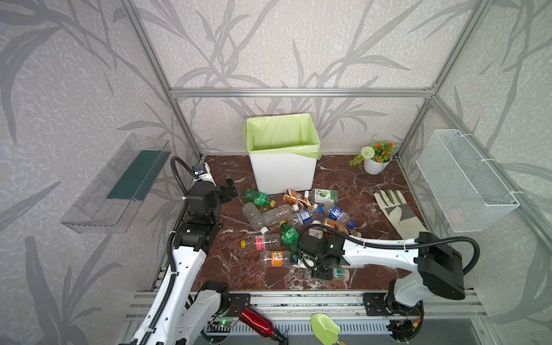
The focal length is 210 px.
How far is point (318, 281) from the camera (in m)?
0.804
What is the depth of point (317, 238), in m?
0.655
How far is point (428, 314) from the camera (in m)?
0.738
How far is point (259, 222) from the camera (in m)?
0.908
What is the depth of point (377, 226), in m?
0.957
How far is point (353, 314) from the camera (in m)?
0.744
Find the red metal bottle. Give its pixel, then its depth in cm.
(249, 315), 70.3 cm
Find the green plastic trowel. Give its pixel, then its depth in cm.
(327, 331), 70.0 cm
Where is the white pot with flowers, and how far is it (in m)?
(374, 157), 1.046 m
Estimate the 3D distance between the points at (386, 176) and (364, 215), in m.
0.288
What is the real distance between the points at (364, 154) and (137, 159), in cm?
96.4
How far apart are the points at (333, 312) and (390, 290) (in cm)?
21.7
